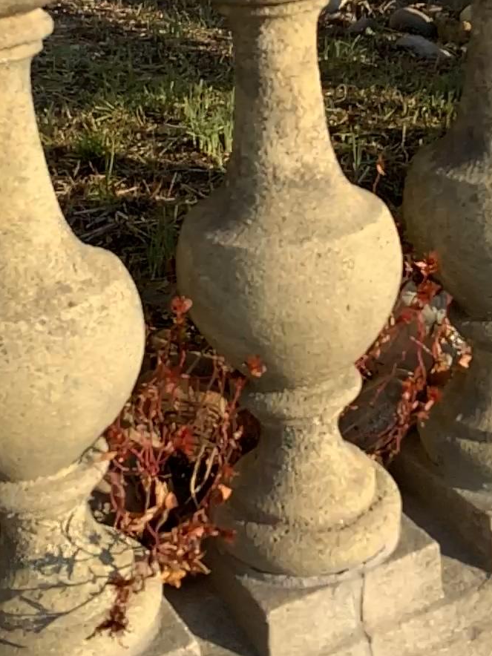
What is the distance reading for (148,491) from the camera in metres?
1.15

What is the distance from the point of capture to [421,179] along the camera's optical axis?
3.76 feet

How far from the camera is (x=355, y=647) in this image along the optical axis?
113cm

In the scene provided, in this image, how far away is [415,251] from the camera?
1.26 metres

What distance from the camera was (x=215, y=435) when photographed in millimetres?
1169

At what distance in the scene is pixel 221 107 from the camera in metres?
2.16

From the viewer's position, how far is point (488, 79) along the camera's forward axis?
3.58ft

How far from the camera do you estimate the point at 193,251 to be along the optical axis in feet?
3.30

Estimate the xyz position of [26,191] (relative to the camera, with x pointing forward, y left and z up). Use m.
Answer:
(0.89, 0.17, 0.11)

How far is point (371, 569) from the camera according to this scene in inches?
44.6
